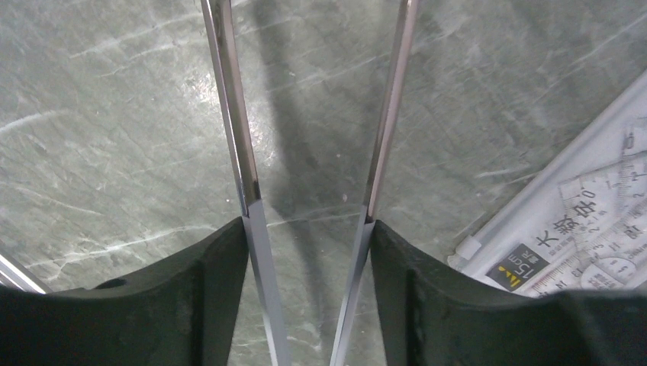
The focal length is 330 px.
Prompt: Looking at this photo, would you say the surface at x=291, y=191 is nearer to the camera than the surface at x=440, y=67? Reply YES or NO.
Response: NO.

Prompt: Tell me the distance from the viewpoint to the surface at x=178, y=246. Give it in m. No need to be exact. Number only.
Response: 0.19

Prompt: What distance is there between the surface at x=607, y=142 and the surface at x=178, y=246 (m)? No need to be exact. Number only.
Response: 0.22

